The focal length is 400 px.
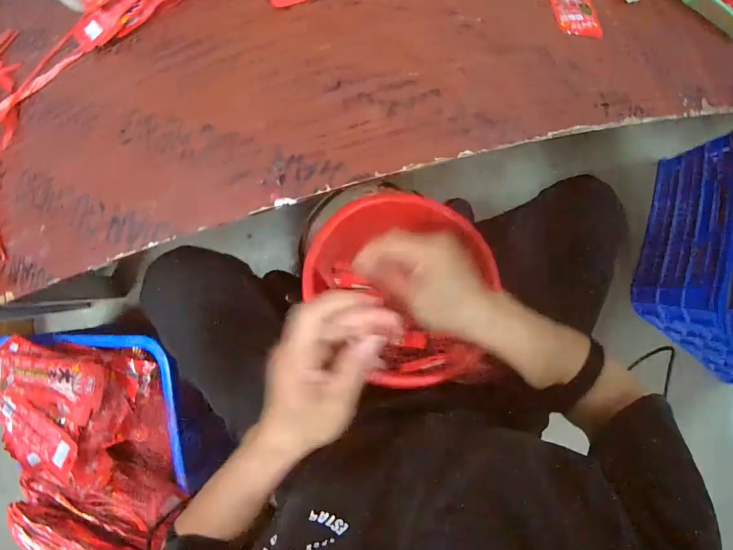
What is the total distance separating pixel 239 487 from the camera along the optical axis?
0.258 meters

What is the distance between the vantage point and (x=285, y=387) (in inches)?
9.81

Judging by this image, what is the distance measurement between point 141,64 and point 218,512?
20.39 inches

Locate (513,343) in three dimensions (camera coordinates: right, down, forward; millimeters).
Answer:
(124, 55, 309)

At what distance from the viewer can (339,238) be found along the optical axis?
1.523 feet

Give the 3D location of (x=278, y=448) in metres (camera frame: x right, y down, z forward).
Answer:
(-0.058, 0.124, 0.257)

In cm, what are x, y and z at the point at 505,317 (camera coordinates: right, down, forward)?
(11.5, 3.3, 30.9)

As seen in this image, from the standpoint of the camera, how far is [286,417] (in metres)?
0.253

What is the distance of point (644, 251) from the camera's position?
76.6 centimetres

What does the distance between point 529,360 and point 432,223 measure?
0.761 ft

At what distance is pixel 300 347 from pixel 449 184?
61.4cm

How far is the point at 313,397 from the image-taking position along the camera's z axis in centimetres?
24.7

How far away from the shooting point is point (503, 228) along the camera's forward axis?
0.680 meters

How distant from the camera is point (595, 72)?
1.318 ft

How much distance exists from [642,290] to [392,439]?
802mm

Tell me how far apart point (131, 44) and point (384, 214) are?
1.355 ft

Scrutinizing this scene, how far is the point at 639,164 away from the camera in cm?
77.4
